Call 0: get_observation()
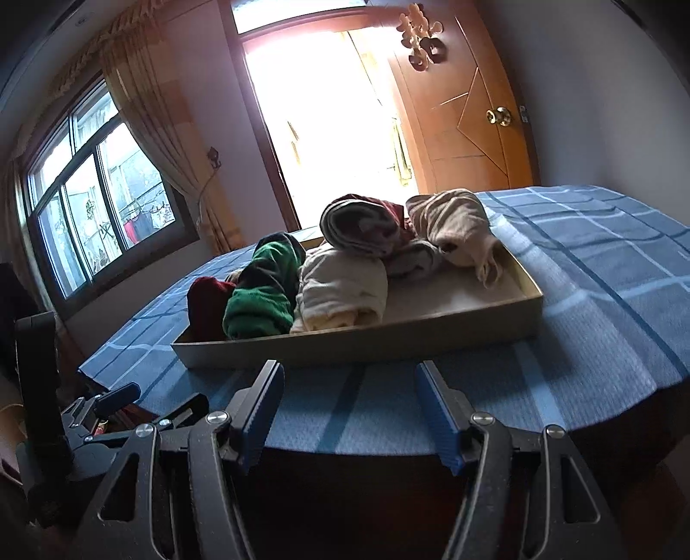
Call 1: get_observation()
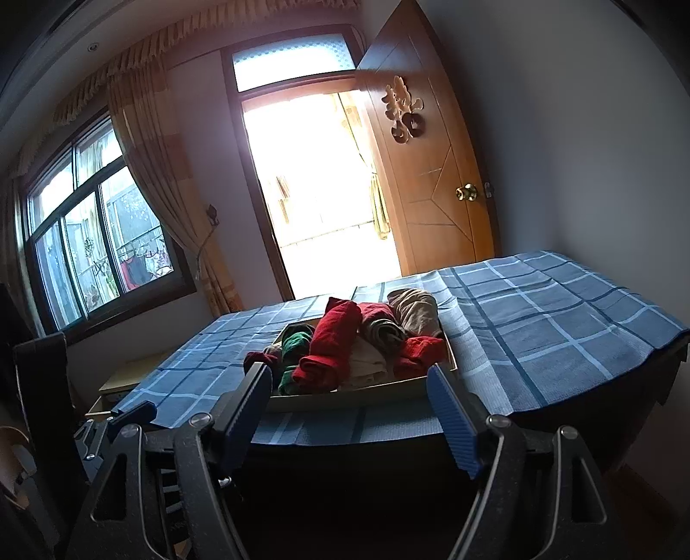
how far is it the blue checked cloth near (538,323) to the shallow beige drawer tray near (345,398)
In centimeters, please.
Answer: The distance is about 32.9 centimetres.
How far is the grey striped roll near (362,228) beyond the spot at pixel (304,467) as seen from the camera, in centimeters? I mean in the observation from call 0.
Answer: It's 7.2 centimetres farther away.
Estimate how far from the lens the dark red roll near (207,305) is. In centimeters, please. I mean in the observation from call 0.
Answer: Somewhere near 24.8 centimetres.
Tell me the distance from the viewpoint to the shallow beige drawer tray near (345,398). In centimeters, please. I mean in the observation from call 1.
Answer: About 31.7 centimetres from the camera.
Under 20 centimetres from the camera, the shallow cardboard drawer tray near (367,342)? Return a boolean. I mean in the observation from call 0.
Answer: True
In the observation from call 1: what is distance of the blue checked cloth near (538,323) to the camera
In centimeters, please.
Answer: Maybe 35.5 centimetres.
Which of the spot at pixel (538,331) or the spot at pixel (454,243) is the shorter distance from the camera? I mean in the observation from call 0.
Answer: That would be the spot at pixel (538,331).
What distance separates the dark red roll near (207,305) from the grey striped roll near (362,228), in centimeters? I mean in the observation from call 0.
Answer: Around 17.8 centimetres, point to point.
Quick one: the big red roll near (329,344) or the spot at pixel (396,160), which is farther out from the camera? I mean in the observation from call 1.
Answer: The spot at pixel (396,160) is farther.
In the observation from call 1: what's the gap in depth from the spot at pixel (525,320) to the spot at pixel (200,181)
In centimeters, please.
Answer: Roughly 89.6 centimetres.
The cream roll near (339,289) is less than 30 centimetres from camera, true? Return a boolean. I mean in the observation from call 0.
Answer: True
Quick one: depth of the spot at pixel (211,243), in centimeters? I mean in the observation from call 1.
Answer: That's 135.5 centimetres.
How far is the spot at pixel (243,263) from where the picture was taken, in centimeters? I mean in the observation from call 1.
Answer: Close to 147.1 centimetres.
